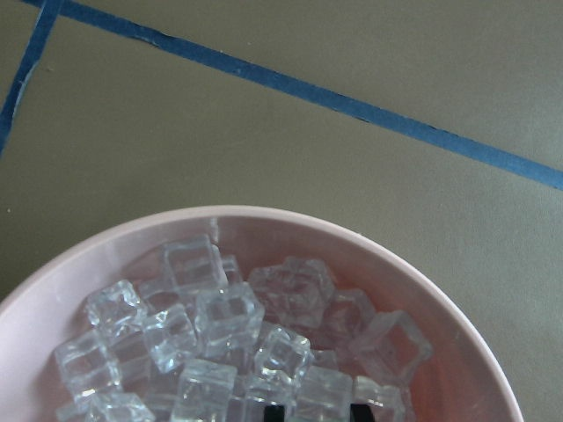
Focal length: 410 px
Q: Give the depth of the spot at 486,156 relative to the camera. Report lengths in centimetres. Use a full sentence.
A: The range from the camera to the spot at 486,156 is 23.4 cm.
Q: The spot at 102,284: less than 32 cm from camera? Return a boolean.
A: True
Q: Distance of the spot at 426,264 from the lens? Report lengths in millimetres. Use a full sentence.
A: The camera sees the spot at 426,264 at a depth of 232 mm.
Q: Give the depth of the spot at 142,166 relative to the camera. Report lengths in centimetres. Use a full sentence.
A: The camera is separated from the spot at 142,166 by 23.1 cm.
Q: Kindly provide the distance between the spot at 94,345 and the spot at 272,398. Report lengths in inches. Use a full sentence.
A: The segment joining the spot at 94,345 and the spot at 272,398 has a length of 3.1 in.
